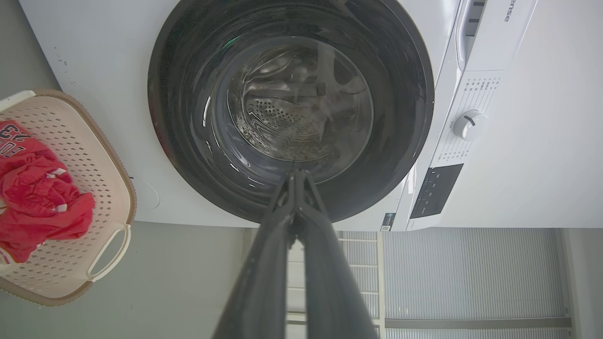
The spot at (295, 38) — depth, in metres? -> 0.383 metres
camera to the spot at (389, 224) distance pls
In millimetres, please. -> 581 millimetres
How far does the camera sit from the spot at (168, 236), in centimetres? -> 85.5 centimetres
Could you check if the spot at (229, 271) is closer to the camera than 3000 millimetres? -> yes
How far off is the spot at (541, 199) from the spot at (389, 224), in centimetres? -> 42.4 centimetres
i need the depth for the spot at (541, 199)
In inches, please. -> 23.0 inches
